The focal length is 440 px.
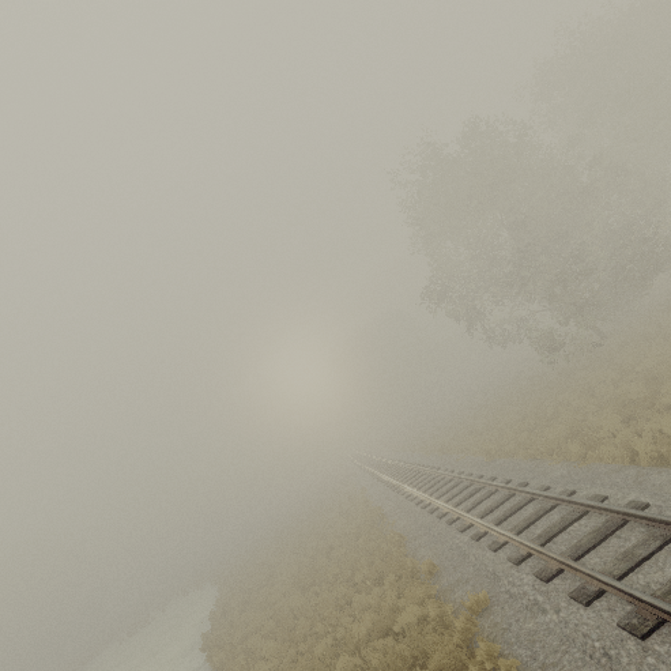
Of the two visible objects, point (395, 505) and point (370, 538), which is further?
point (395, 505)

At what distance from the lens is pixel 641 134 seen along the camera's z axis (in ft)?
104

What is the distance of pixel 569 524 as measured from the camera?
32.4 feet

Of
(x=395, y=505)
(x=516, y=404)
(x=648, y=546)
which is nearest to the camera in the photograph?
(x=648, y=546)

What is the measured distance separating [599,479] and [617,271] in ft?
69.2

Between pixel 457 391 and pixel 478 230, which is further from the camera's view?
pixel 457 391

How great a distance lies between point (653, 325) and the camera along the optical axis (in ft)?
82.8

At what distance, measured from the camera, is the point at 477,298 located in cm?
3085

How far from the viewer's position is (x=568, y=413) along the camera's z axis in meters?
18.7

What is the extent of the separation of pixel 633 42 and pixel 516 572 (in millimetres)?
34435

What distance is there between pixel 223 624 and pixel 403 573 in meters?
14.5

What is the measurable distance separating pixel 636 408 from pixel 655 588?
9.49 m

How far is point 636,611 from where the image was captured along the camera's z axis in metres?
6.48

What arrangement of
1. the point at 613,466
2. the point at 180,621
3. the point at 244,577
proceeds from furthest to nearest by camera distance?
the point at 180,621
the point at 244,577
the point at 613,466

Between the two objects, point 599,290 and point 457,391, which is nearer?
point 599,290

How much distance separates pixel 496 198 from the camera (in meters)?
26.8

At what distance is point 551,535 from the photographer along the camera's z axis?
9823mm

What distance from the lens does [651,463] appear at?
451 inches

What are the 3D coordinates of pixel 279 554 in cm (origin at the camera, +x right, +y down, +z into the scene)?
(-388, 1469, 2919)
